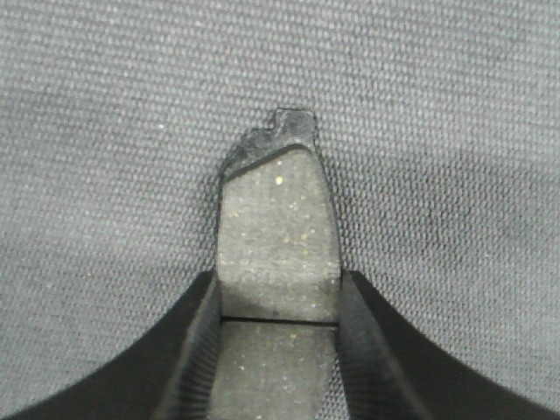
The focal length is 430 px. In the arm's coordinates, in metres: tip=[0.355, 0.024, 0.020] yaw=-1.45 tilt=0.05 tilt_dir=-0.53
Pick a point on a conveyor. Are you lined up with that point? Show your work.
Conveyor: at (104, 131)
Where the gripper would land: (279, 304)
Gap right in the image ≈ -0.050 m
Gap up in the image ≈ 0.043 m
Image right, in the arm's axes = (cos(yaw), sin(yaw)) = (cos(-1.45), sin(-1.45)) = (0.121, -0.993)
Image up, in the arm's axes = (-sin(yaw), cos(yaw)) = (0.993, 0.121)
Move = gap right × image right + gap up × image up = -0.050 × (0.121, -0.993) + 0.043 × (0.993, 0.121) = (0.037, 0.055) m
Goal = tip + move = (0.355, 0.024) + (0.037, 0.055) = (0.392, 0.079) m
Distance to move = √(0.037² + 0.055²) = 0.066 m
Lined up (within 0.02 m)? 0.066 ≥ 0.02, so no
